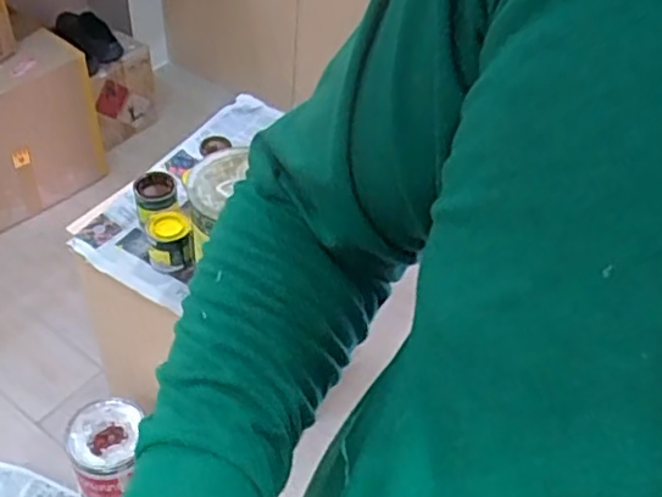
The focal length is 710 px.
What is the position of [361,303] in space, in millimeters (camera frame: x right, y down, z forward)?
(16, 30, 388)

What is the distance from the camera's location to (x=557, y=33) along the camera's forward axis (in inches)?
8.47

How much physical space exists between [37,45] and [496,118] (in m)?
1.992

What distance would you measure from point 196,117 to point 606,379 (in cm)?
261.4

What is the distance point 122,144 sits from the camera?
2311 mm

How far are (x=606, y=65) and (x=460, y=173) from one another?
0.061 metres

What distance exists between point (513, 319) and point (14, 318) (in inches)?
71.95

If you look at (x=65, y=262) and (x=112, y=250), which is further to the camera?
(x=65, y=262)

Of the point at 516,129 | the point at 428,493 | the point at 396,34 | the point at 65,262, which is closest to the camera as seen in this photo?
the point at 516,129

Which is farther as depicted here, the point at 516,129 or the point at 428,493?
the point at 428,493

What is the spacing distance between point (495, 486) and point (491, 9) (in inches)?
5.96

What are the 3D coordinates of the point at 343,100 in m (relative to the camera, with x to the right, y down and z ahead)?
(0.004, -0.064, 0.322)

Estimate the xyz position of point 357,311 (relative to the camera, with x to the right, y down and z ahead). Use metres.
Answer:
(0.014, 0.034, 0.386)

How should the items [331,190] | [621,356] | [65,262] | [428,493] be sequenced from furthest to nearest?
1. [65,262]
2. [331,190]
3. [428,493]
4. [621,356]

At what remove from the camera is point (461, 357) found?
0.809ft

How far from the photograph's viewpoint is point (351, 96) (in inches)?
12.47

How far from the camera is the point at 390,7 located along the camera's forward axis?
30.6cm

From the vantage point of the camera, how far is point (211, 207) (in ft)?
3.184

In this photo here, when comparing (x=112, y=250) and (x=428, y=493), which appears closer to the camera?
(x=428, y=493)

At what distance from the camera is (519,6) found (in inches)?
8.93

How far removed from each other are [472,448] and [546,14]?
0.442ft

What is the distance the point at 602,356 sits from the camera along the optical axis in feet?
0.652

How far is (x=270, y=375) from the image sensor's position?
1.051 ft
